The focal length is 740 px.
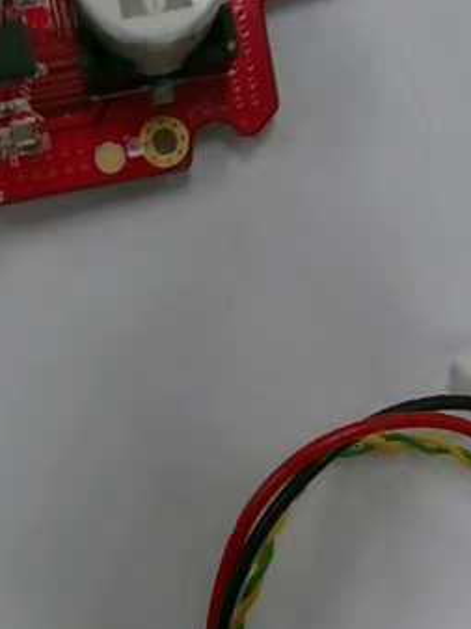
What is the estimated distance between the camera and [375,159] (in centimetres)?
9.7

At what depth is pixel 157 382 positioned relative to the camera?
0.101m

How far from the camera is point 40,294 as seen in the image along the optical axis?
99mm

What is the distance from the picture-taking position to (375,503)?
10.2 centimetres

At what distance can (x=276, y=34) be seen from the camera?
3.76 inches

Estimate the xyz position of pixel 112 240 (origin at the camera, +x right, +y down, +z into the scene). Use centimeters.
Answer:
(-1.6, -1.0, 9.9)

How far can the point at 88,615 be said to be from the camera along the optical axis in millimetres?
105

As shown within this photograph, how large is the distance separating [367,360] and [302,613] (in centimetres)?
3.8

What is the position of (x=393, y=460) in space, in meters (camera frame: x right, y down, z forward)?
(0.022, 0.020, 0.101)

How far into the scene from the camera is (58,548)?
10.3cm

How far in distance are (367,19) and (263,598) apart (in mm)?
79

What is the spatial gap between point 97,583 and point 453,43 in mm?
87

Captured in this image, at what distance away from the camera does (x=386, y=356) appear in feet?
0.327

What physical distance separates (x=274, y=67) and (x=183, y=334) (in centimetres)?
3.6

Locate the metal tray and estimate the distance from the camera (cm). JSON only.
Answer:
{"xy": [442, 164], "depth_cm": 9.7}
